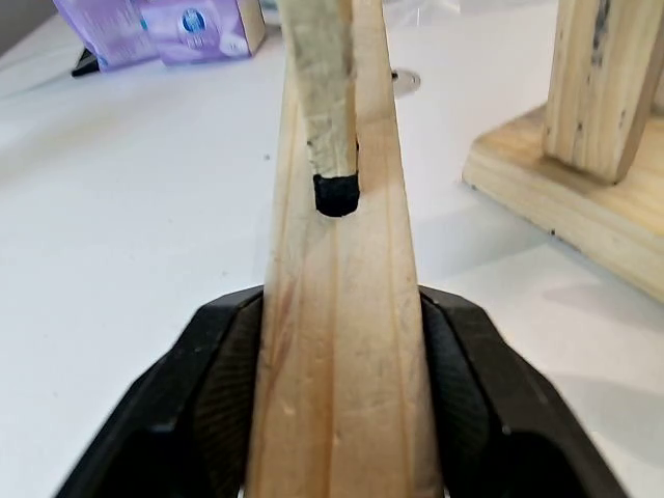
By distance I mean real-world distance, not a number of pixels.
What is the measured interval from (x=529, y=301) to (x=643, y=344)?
42 millimetres

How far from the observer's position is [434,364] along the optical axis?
71 mm

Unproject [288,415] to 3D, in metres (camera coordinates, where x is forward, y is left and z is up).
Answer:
(0.069, 0.011, -0.031)

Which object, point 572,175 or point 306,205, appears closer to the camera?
point 306,205

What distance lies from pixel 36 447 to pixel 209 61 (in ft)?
1.426

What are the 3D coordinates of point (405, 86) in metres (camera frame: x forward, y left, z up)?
(0.287, -0.061, 0.169)

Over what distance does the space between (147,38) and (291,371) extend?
530 millimetres

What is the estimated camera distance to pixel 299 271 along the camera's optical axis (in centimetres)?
8.4

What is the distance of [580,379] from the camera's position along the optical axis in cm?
11.7

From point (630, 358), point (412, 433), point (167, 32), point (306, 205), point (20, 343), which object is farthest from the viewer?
point (167, 32)

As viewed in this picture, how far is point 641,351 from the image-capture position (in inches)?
4.74

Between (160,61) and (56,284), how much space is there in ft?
1.277

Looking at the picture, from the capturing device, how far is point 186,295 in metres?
0.161

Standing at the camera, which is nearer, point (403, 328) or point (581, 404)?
point (403, 328)

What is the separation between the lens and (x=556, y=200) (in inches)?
5.87

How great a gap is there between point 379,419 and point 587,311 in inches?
4.67

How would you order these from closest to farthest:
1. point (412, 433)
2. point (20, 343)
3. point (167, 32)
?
point (412, 433) → point (20, 343) → point (167, 32)

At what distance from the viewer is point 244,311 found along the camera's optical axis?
0.241 ft

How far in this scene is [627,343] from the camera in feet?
0.403

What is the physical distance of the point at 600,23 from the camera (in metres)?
0.108

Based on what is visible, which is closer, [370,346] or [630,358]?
[370,346]

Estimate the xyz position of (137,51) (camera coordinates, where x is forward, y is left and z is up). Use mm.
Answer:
(416, 267, 293)

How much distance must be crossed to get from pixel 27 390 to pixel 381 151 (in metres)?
0.177
